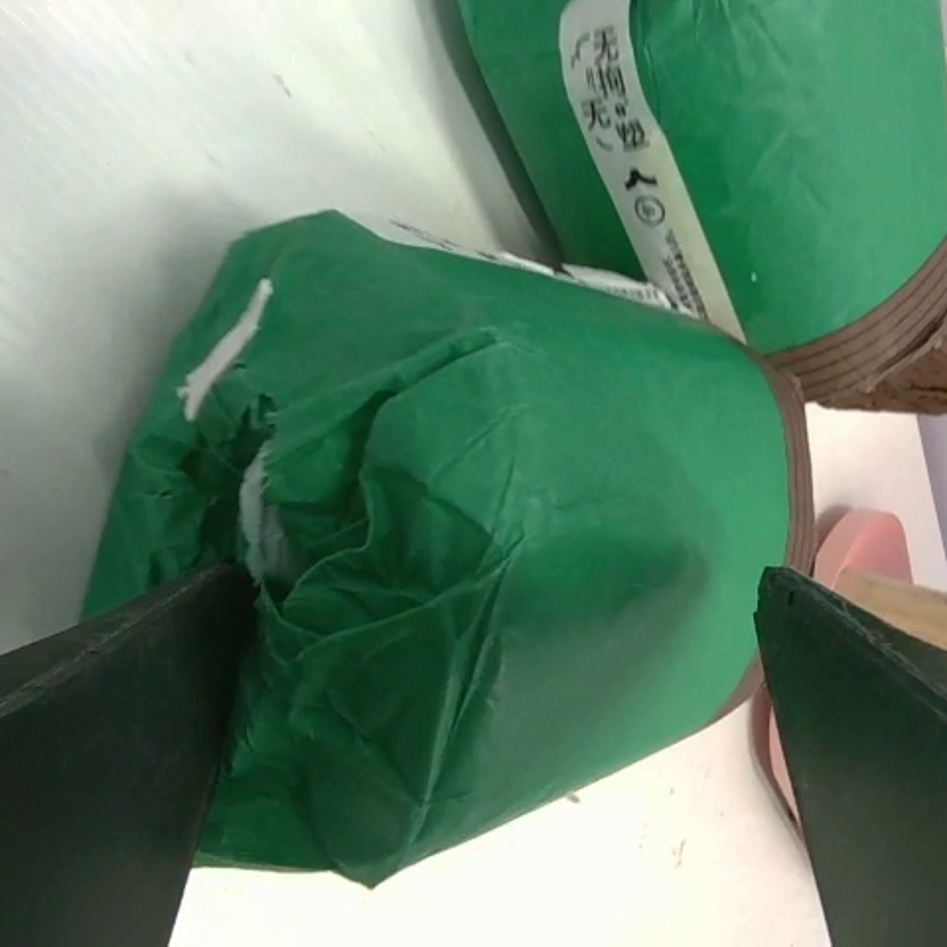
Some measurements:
Q1. Assuming grippers parked at each side edge of the image and the closer one picks things up, will the right gripper pick up the green-wrapped roll at (730, 127)?
1: yes
2: no
A1. 1: yes

Q2. Would `dist(the green roll at (486, 454)) > dist(the green-wrapped roll at (730, 127))` evaluate to true, with dist measured from the camera?
1: yes
2: no
A2. 2: no

Q3. Suppose one were moved onto the camera's line of sight to the other, both keeping their distances. Which of the green-wrapped roll at (730, 127) or the green roll at (486, 454) would do the blocking?
1: the green roll
2: the green-wrapped roll
A3. 1: the green roll

Q4. If someone who confuses left with right were asked to point at the object on the right here, which would they point at, the green roll at (486, 454) or the green-wrapped roll at (730, 127)?
1: the green roll
2: the green-wrapped roll
A4. 1: the green roll

